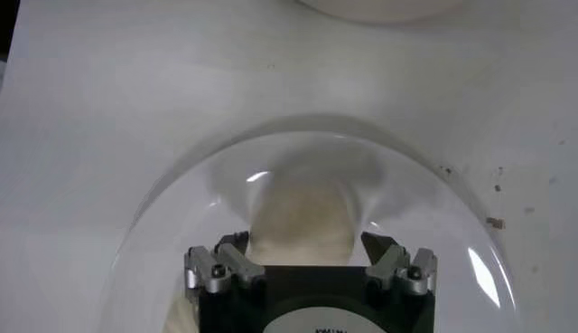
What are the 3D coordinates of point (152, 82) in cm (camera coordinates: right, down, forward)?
(-12.7, -7.9, 26.9)

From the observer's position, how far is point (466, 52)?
26.9cm

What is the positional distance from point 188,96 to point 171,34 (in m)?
0.062

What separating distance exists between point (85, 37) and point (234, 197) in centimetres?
20.8

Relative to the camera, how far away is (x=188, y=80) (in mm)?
269

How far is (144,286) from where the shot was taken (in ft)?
0.760

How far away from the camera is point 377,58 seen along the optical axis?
0.269 meters

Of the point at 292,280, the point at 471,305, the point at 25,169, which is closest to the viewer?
the point at 292,280

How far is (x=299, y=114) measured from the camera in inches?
10.39

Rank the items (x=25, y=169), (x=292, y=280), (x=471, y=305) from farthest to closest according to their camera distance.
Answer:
(x=25, y=169) > (x=471, y=305) > (x=292, y=280)

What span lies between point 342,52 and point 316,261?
0.183 m

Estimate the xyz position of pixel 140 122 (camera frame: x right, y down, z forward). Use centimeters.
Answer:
(-13.5, -4.2, 26.5)

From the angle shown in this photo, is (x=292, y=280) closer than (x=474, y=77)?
Yes

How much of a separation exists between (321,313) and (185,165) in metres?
0.181

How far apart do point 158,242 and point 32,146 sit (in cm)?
15.0

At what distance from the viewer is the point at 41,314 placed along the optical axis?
0.802ft

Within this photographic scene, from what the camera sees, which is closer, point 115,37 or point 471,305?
point 471,305

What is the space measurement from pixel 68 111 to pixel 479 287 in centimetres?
37.8

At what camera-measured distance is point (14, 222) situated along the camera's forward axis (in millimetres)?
254

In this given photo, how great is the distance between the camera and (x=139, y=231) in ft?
0.747

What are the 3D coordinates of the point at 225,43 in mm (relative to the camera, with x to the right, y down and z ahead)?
(-61, -115, 273)

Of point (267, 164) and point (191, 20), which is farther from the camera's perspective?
point (191, 20)

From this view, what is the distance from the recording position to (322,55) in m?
0.270
